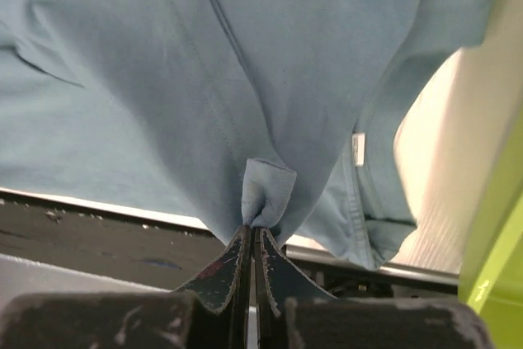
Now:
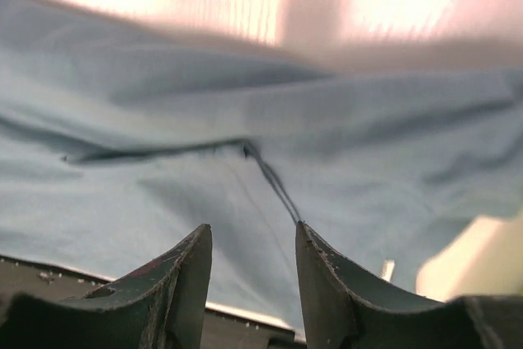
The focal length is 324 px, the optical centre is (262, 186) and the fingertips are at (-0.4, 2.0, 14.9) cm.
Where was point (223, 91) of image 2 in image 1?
out of view
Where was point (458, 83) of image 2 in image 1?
out of view
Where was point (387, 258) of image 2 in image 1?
[356, 130]
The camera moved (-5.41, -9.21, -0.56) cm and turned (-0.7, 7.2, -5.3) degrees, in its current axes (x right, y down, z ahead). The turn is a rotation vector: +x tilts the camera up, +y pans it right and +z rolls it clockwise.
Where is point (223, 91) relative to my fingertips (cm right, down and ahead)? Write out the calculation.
Match in image 1: out of view, so can't triangulate
Depth by eye ~ 16.2 cm
Right of the camera = (x - centre x) * depth / focal length = (223 - 262) * 16.2 / 324 = -1.9 cm
Down from the camera = (y - centre y) * depth / focal length = (91 - 186) * 16.2 / 324 = -4.8 cm
From the fingertips = (right, down, depth) - fingertips = (-1.9, -4.8, 16.2) - (-0.4, 2.0, 14.9) = (-1.5, -6.8, 1.3) cm
Is that point where the fingertips would close? no
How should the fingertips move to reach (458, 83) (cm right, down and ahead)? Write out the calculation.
Match in image 1: out of view, so can't triangulate
Depth by eye ~ 14.0 cm
Right of the camera = (x - centre x) * depth / focal length = (458 - 262) * 14.0 / 324 = 8.5 cm
Down from the camera = (y - centre y) * depth / focal length = (83 - 186) * 14.0 / 324 = -4.5 cm
From the fingertips = (right, down, depth) - fingertips = (8.5, -4.5, 14.0) - (-0.4, 2.0, 14.9) = (8.9, -6.5, -0.9) cm
Is that point where the fingertips would close? no
